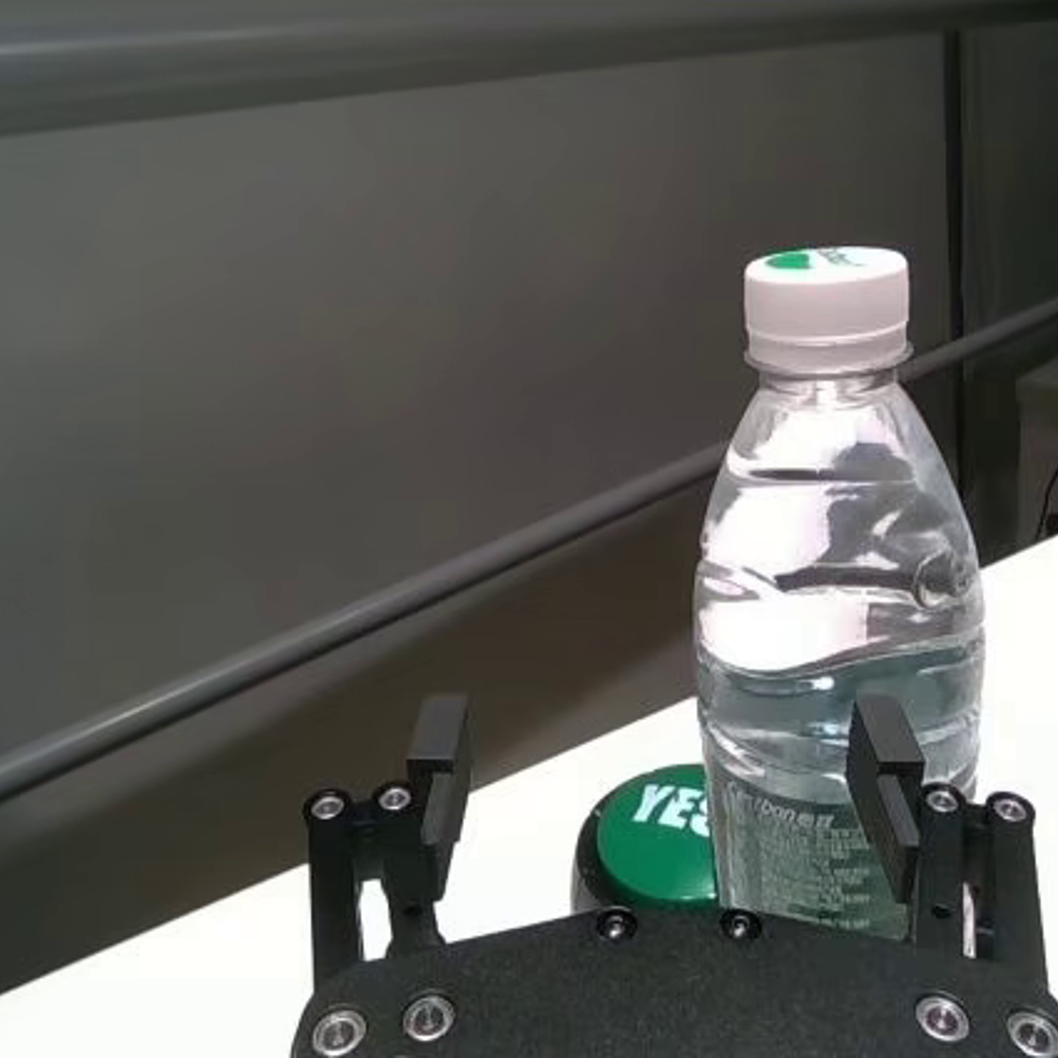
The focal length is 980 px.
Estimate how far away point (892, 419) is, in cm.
19.4
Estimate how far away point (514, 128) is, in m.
0.83
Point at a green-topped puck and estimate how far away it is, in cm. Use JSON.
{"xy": [643, 840], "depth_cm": 31.2}
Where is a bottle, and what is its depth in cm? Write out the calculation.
Location: (835, 583)
Endpoints: (695, 592), (979, 592)
Apparent size = 979 - 695 = 284 px
Actual size ≈ 5.9 cm
Distance = focal length * actual size / apparent size = 980 * 5.9 / 284 = 20.4 cm
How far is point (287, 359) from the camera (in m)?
0.75
